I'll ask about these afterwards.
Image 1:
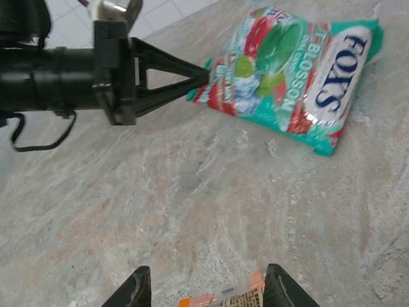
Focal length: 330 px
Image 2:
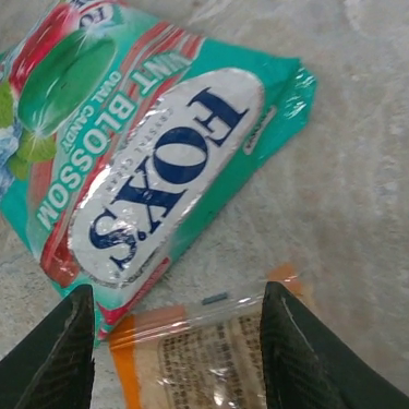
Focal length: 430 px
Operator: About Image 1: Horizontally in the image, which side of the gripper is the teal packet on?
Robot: right
